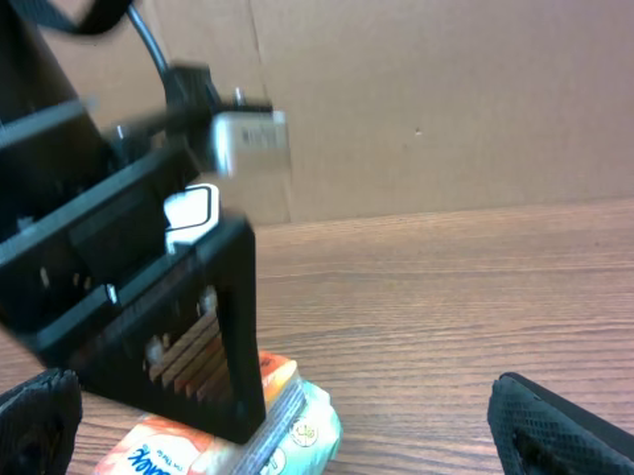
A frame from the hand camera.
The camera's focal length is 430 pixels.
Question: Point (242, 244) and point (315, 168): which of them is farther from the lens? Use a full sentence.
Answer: Of the two, point (242, 244) and point (315, 168), the farther is point (315, 168).

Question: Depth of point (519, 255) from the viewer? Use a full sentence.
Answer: Point (519, 255) is at a depth of 48.0 cm.

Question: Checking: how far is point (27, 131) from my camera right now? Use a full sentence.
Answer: Measured from the camera, point (27, 131) is 10.5 cm away.

